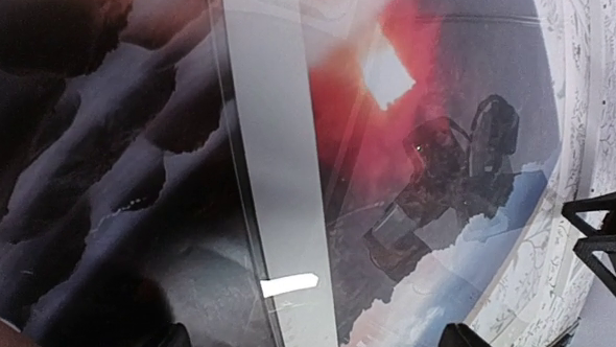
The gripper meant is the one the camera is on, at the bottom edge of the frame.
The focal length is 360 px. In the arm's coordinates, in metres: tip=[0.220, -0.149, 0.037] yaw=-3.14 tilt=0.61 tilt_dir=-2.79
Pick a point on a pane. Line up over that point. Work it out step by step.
Pane: pixel (121, 228)
Where the gripper would land: (264, 292)
Gap right in the picture ≈ -0.043 m
Gap up in the picture ≈ 0.035 m
Picture right, in the arm's axes = (cos(yaw), sin(yaw)) = (cos(-3.14), sin(-3.14)) = (-1.000, -0.002)
Picture up, in the arm's axes = (-sin(yaw), cos(yaw)) = (0.002, -1.000)
Move = gap right × picture right + gap up × picture up = -0.043 × (-1.000, -0.002) + 0.035 × (0.002, -1.000) = (0.043, -0.035) m
Goal = tip + move = (0.220, -0.149) + (0.043, -0.035) = (0.263, -0.184) m
Distance to move = √(0.043² + (-0.035)²) = 0.055 m
Lined up to begin with (within 0.02 m)? 0.055 ≥ 0.02, so no
